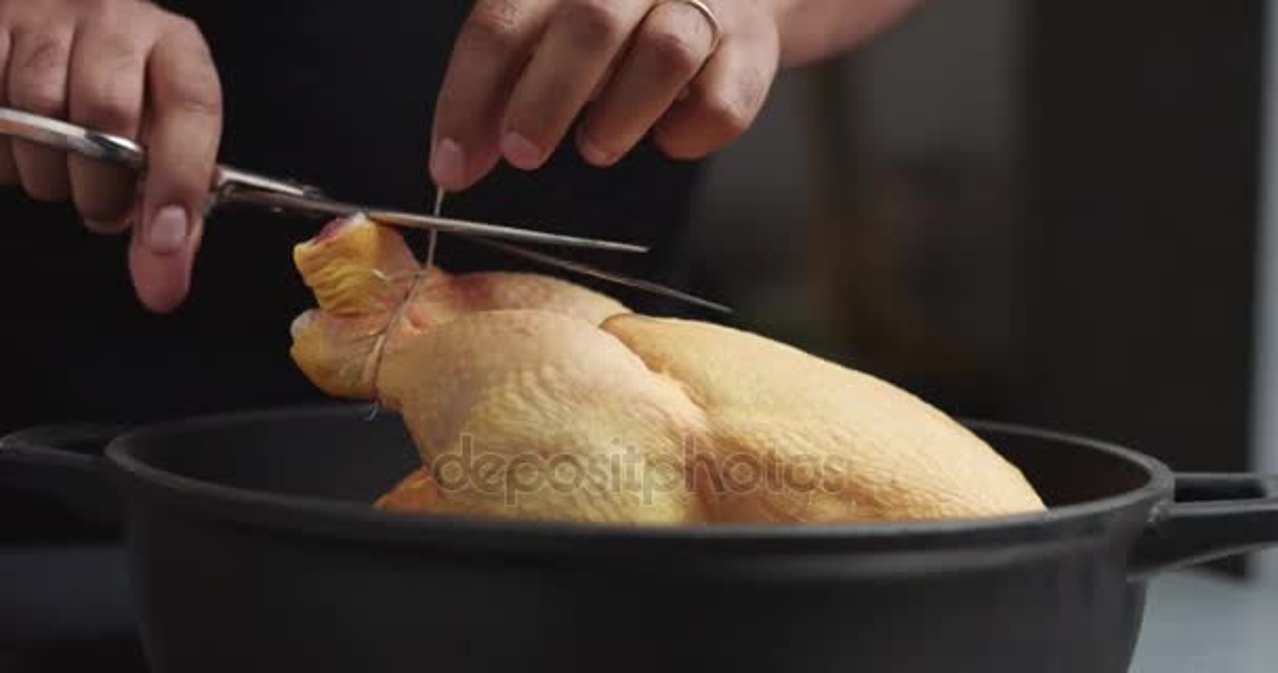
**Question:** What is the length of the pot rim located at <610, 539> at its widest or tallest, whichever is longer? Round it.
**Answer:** Judging from the image, the pot rim located at <610, 539> is about 11 in long.

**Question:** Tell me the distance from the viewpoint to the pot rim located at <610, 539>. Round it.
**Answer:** The pot rim located at <610, 539> sits 24 in from the camera.

